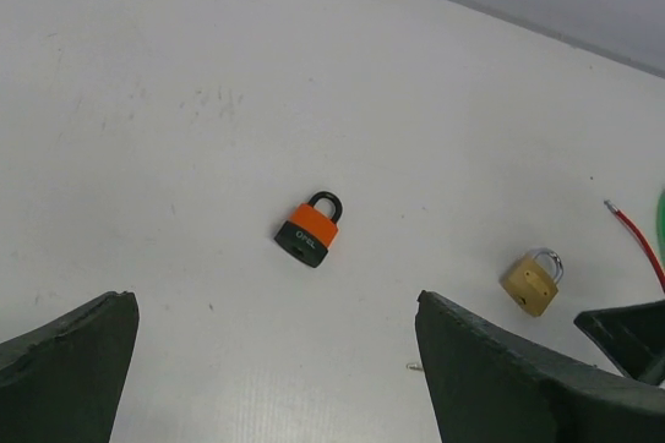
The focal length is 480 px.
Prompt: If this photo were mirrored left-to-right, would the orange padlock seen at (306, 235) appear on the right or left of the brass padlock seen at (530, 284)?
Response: right

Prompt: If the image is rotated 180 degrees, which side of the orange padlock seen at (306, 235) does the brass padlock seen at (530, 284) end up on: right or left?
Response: left

